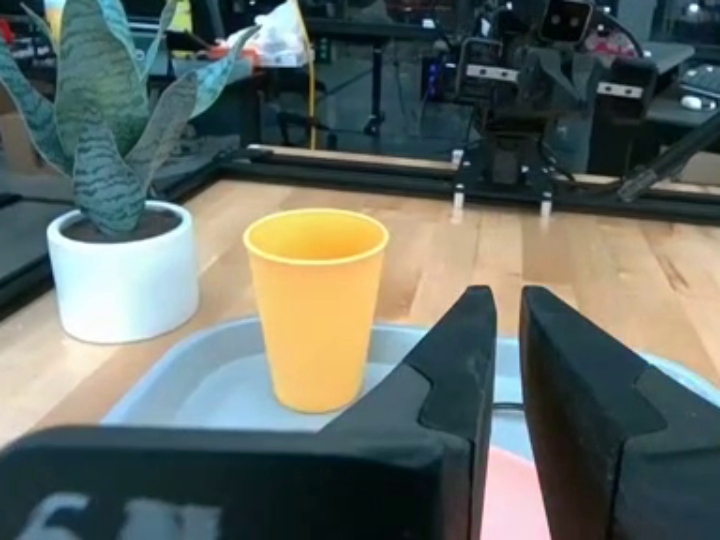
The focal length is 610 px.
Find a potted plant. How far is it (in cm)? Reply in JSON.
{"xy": [104, 134], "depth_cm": 39.1}
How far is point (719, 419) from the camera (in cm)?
6.1
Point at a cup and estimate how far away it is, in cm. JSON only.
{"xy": [308, 269], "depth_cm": 32.3}
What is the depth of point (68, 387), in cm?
37.5
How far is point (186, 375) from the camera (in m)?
0.370
